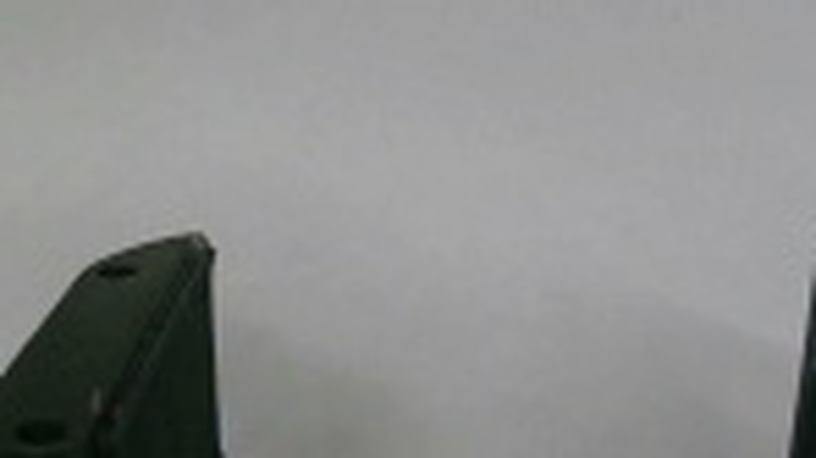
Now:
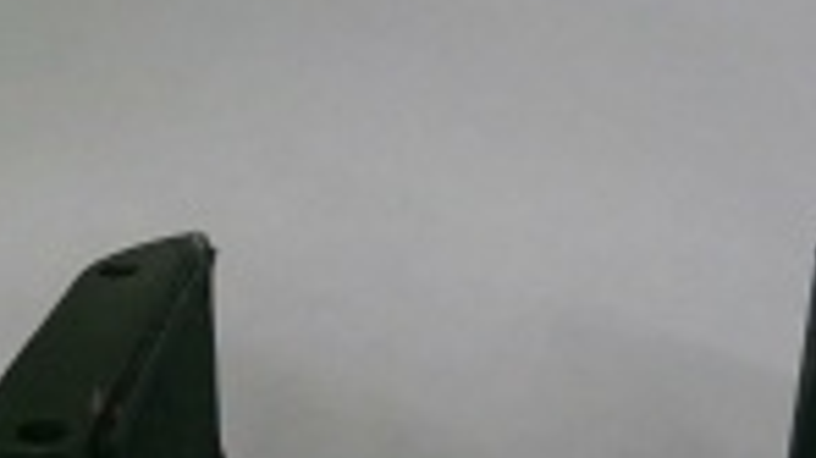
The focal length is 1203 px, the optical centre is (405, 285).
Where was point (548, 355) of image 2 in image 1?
[541, 317]
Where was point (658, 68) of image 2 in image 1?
[658, 18]
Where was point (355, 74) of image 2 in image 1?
[338, 6]
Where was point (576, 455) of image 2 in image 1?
[569, 424]
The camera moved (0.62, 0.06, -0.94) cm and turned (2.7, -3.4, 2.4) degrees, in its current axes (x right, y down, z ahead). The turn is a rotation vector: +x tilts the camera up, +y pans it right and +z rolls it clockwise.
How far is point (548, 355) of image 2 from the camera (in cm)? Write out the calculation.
In image 1: (541, 317)
Lens distortion: small
Without the rotation = (541, 317) rotated by (-2.7, 3.4, -2.4) degrees = (617, 367)
Shift in x = 617 - 548 = 69 px
Pixels from centre = 617 - 405 = 212 px
Depth = (focal length · move right - pixels from centre · move ahead) / shift = (1203 · 0.62 - 212 · (-0.94)) / 69 = (745.86 - (-199.28)) / 69 = 945.14 / 69 = 13.7 cm
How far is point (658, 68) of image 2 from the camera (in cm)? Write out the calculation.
In image 1: (658, 18)
Lens distortion: small
Without the rotation = (658, 18) rotated by (-2.7, 3.4, -2.4) degrees = (720, 62)
Shift in x = 720 - 658 = 62 px
Pixels from centre = 720 - 405 = 315 px
Depth = (focal length · move right - pixels from centre · move ahead) / shift = (1203 · 0.62 - 315 · (-0.94)) / 62 = (745.86 - (-296.1)) / 62 = 1041.96 / 62 = 16.8 cm
